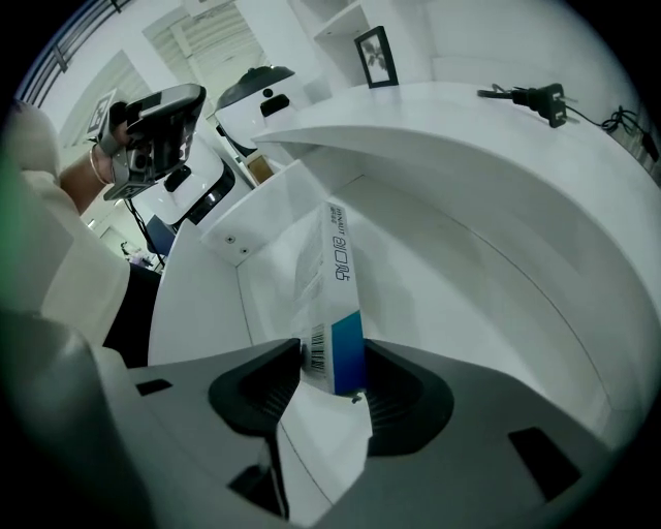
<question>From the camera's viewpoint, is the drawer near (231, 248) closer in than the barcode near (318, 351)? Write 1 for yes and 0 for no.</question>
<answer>0</answer>
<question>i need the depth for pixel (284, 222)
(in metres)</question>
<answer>Roughly 0.244 metres from the viewpoint.</answer>
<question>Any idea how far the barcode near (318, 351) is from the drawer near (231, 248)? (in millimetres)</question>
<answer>220 millimetres</answer>
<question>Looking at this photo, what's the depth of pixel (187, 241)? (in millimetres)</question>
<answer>Depth: 166 millimetres.</answer>
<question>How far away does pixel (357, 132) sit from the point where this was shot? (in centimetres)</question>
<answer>6.4 centimetres or so.</answer>
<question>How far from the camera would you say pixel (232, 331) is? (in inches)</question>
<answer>About 6.0 inches.</answer>
